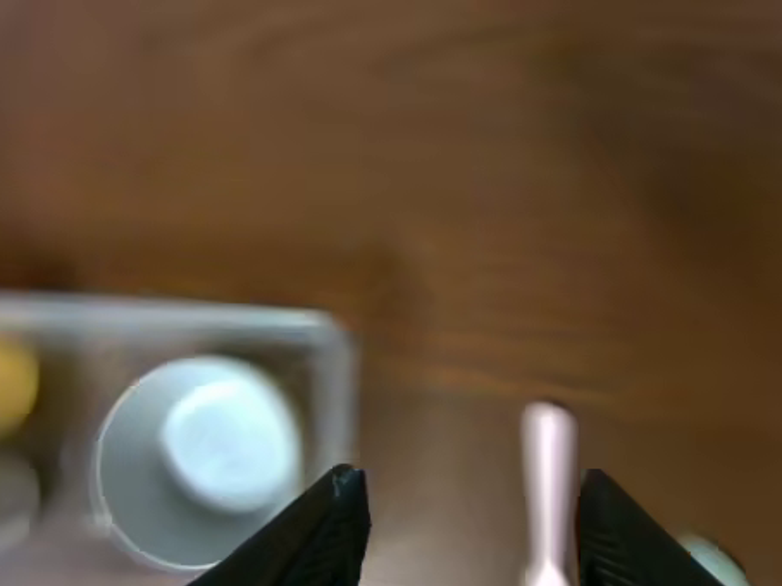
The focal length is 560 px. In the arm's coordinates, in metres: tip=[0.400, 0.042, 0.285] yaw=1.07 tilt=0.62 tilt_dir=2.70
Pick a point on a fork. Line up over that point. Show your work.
Fork: at (548, 507)
Spot straight below the gripper: (485, 441)
Error right in the image ≈ 0.043 m
Error up in the image ≈ -0.043 m
Image right, in the arm's axes = (cos(yaw), sin(yaw)) = (cos(1.07), sin(1.07)) = (0.480, 0.877)
Image up, in the arm's axes = (-sin(yaw), cos(yaw)) = (-0.877, 0.480)
Move = error right × image right + error up × image up = 0.043 × (0.480, 0.877) + (-0.043) × (-0.877, 0.480) = (0.058, 0.017) m
Target = tip + move = (0.400, 0.042) + (0.058, 0.017) = (0.458, 0.059) m
Length of the move = √(0.058² + 0.017²) = 0.060 m
Lined up before the move (within 0.02 m)? 0.060 ≥ 0.02, so no
